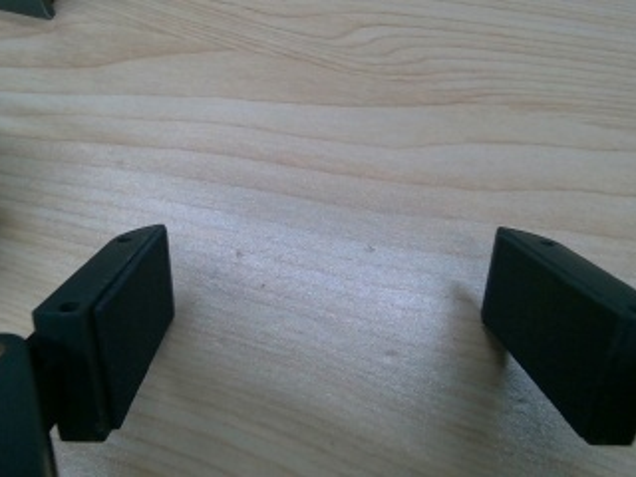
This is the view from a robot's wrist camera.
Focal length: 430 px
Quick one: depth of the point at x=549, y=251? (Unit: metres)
0.080 m.
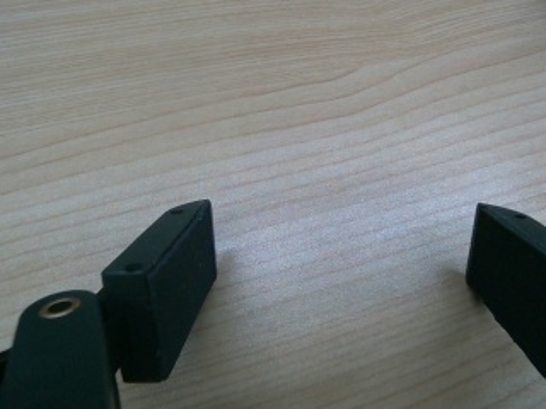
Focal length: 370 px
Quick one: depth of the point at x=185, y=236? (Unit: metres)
0.080 m.
